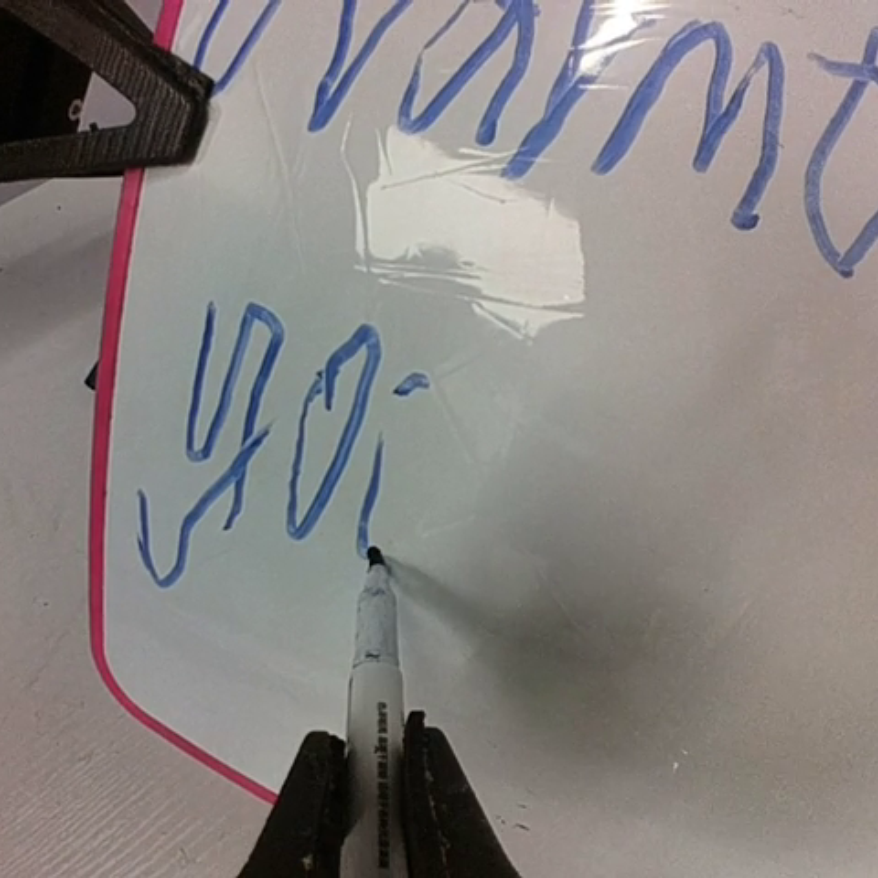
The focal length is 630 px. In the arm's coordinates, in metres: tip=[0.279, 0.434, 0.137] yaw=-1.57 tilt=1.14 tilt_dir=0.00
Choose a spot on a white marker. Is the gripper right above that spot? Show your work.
White marker: pixel (374, 845)
Where the gripper would land: (383, 755)
Error right in the picture ≈ -0.001 m
Error up in the picture ≈ -0.015 m
Picture right, in the arm's axes = (cos(yaw), sin(yaw)) = (cos(-1.57), sin(-1.57)) = (0.001, -1.000)
Picture up, in the arm's axes = (-sin(yaw), cos(yaw)) = (1.000, 0.001)
Move = error right × picture right + error up × picture up = -0.001 × (0.001, -1.000) + (-0.015) × (1.000, 0.001) = (-0.015, 0.001) m
Goal = tip + move = (0.279, 0.434) + (-0.015, 0.001) = (0.264, 0.435) m
Distance to move = √((-0.015)² + 0.001²) = 0.015 m
Lined up (within 0.02 m)? 0.015 < 0.02, so yes
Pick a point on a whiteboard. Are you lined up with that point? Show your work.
Whiteboard: pixel (560, 302)
Where the gripper would land: (383, 755)
Error right in the picture ≈ 0.033 m
Error up in the picture ≈ 0.070 m
Picture right, in the arm's axes = (cos(yaw), sin(yaw)) = (cos(-1.57), sin(-1.57)) = (0.001, -1.000)
Picture up, in the arm's axes = (-sin(yaw), cos(yaw)) = (1.000, 0.001)
Move = error right × picture right + error up × picture up = 0.033 × (0.001, -1.000) + 0.070 × (1.000, 0.001) = (0.070, -0.033) m
Goal = tip + move = (0.279, 0.434) + (0.070, -0.033) = (0.349, 0.401) m
Distance to move = √(0.070² + (-0.033)²) = 0.077 m
Lined up (within 0.02 m)? 0.077 ≥ 0.02, so no
